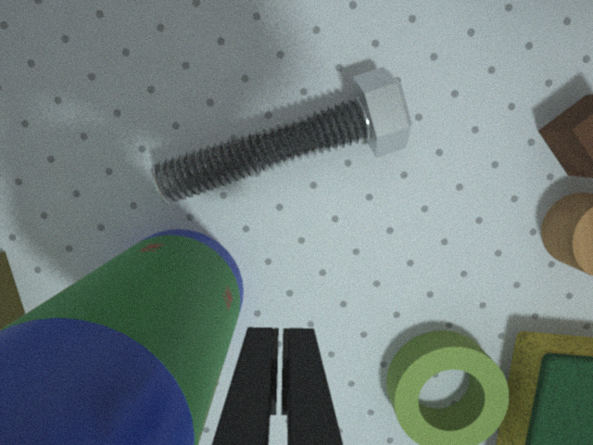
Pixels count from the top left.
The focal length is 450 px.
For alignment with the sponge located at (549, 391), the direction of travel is right.
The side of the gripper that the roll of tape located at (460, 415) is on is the right.
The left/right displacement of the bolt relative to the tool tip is 2.1 centimetres to the right.
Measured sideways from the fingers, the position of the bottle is 3.5 centimetres to the left.
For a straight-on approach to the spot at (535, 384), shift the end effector 11.7 centimetres to the right and 5.8 centimetres down.
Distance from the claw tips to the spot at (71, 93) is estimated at 16.5 centimetres.
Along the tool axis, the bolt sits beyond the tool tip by 8.6 centimetres.
